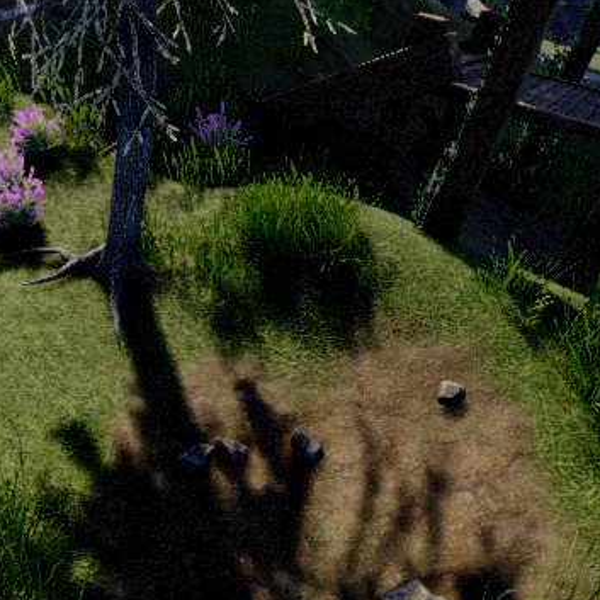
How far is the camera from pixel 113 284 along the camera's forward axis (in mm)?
4899

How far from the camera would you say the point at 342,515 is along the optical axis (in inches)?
137

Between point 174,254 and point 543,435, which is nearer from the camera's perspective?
point 543,435

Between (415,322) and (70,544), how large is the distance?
3213 millimetres

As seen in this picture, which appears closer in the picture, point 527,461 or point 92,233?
point 527,461

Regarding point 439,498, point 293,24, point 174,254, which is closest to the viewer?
point 439,498

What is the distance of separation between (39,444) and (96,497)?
0.62 m

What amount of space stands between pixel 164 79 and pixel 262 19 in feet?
11.3

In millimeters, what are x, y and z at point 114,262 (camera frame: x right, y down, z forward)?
(-1755, -338, 4988)

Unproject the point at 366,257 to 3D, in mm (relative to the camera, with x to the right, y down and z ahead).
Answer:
(596, -375, 5310)

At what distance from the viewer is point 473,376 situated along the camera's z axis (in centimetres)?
437

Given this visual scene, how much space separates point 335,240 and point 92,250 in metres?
2.38

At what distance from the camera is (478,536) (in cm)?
336

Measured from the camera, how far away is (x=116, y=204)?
189 inches

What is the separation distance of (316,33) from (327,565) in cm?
1077

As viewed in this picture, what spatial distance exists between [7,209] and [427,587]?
5.19 metres

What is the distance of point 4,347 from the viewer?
416 cm

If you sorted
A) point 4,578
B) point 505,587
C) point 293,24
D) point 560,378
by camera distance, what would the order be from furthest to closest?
point 293,24 > point 560,378 > point 505,587 > point 4,578

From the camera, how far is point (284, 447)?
3922mm

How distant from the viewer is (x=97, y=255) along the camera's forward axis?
17.0 ft

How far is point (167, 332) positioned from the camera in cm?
468

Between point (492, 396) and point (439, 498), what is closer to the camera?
point (439, 498)

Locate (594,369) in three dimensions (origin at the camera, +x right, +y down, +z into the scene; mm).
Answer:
(2170, 549, 4336)
